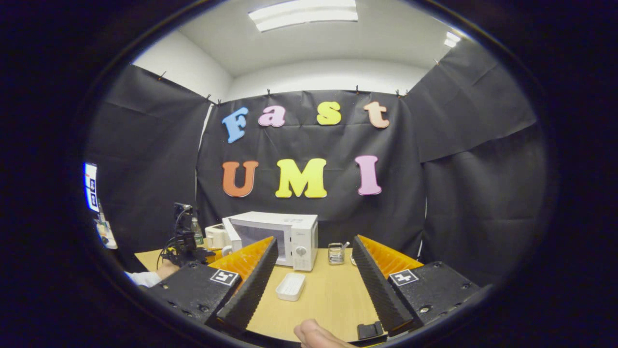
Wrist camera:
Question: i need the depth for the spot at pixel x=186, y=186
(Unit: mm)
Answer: I'd estimate 947 mm.

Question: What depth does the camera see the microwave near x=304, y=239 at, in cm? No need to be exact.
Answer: Maybe 57 cm.

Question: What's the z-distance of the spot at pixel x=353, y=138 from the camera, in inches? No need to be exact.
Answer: Roughly 44 in from the viewpoint.

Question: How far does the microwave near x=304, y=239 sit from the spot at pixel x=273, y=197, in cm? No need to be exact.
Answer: ~57 cm

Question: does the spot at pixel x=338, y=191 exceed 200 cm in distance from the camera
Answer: No.

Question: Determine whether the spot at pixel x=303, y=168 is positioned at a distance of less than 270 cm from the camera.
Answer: Yes.

